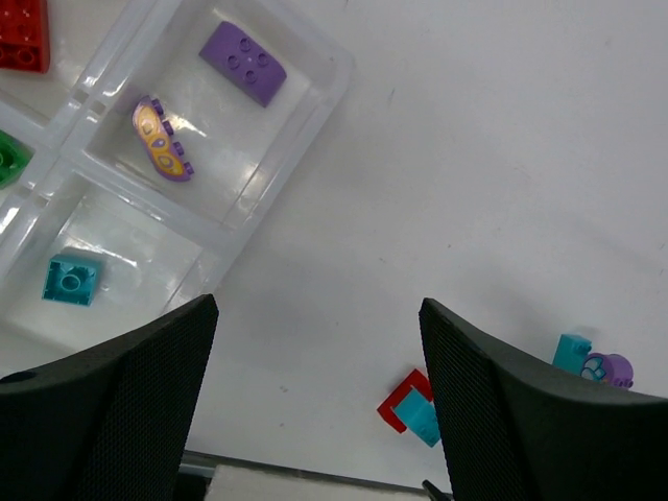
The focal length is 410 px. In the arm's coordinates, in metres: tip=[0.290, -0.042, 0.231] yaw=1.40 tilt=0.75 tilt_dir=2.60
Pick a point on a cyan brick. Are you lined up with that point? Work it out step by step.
Cyan brick: pixel (71, 279)
Where the gripper would land if lowered straight down: (245, 226)
Error right in the image ≈ -0.132 m
Error up in the image ≈ -0.034 m
Image right, in the arm's axes = (cos(yaw), sin(yaw)) = (cos(1.40), sin(1.40)) = (0.170, 0.985)
Image up, in the arm's axes = (-sin(yaw), cos(yaw)) = (-0.985, 0.170)
Move = error right * image right + error up * image up = -0.132 * (0.170, 0.985) + (-0.034) * (-0.985, 0.170) = (0.011, -0.136) m
Goal = tip + move = (0.290, -0.042) + (0.011, -0.136) = (0.301, -0.178) m
Length of the move = sqrt(0.011^2 + (-0.136)^2) = 0.136 m
Lined up (within 0.02 m)? 0.136 >= 0.02, so no
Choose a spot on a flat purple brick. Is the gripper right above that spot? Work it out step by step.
Flat purple brick: pixel (243, 64)
Where the gripper would land if lowered straight down: (245, 226)
Error right in the image ≈ -0.001 m
Error up in the image ≈ 0.127 m
Image right, in the arm's axes = (cos(yaw), sin(yaw)) = (cos(1.40), sin(1.40)) = (0.170, 0.985)
Image up, in the arm's axes = (-sin(yaw), cos(yaw)) = (-0.985, 0.170)
Move = error right * image right + error up * image up = -0.001 * (0.170, 0.985) + 0.127 * (-0.985, 0.170) = (-0.125, 0.021) m
Goal = tip + move = (0.290, -0.042) + (-0.125, 0.021) = (0.165, -0.021) m
Length of the move = sqrt((-0.125)^2 + 0.021^2) = 0.127 m
Lined up (within 0.02 m)? 0.127 >= 0.02, so no
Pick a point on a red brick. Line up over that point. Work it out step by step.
Red brick: pixel (23, 31)
Where the gripper would land if lowered straight down: (245, 226)
Error right in the image ≈ -0.140 m
Error up in the image ≈ 0.134 m
Image right, in the arm's axes = (cos(yaw), sin(yaw)) = (cos(1.40), sin(1.40)) = (0.170, 0.985)
Image up, in the arm's axes = (-sin(yaw), cos(yaw)) = (-0.985, 0.170)
Move = error right * image right + error up * image up = -0.140 * (0.170, 0.985) + 0.134 * (-0.985, 0.170) = (-0.156, -0.115) m
Goal = tip + move = (0.290, -0.042) + (-0.156, -0.115) = (0.134, -0.157) m
Length of the move = sqrt((-0.156)^2 + (-0.115)^2) = 0.194 m
Lined up before moving (within 0.02 m)? 0.194 >= 0.02, so no
